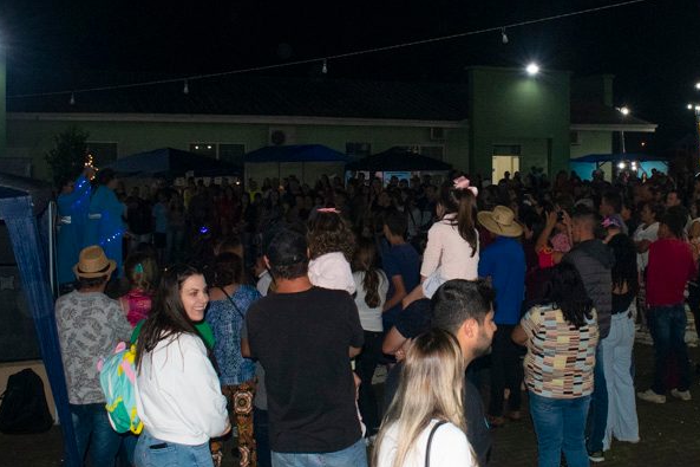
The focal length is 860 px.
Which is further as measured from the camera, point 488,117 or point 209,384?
point 488,117

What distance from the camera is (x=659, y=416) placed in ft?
23.7

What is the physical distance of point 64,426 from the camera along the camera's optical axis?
5.39m

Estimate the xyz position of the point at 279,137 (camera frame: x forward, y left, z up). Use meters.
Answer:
(27.78, 2.21, 3.05)

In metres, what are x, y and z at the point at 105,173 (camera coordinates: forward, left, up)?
(10.80, 2.91, 0.73)

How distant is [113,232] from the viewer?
10.6m

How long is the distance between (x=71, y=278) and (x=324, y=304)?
324 inches

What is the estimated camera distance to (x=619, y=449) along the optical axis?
6.47 m

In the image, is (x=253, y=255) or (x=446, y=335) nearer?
(x=446, y=335)

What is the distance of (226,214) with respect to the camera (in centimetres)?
1663

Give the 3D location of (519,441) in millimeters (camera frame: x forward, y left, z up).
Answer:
(6744, -1343, -1641)

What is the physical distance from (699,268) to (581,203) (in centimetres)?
296

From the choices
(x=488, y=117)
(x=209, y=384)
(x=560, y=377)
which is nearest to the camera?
(x=209, y=384)

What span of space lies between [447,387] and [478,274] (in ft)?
13.1

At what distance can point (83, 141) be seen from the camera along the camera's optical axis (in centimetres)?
2544

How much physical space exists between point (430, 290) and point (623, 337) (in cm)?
149

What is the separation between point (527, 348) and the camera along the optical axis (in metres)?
5.06

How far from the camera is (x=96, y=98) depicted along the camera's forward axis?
28.7 meters

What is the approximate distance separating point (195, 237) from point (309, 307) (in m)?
13.8

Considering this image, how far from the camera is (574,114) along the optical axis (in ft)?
107

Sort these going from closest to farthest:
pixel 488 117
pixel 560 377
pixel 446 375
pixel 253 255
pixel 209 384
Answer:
pixel 446 375
pixel 209 384
pixel 560 377
pixel 253 255
pixel 488 117

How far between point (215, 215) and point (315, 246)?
12107 mm
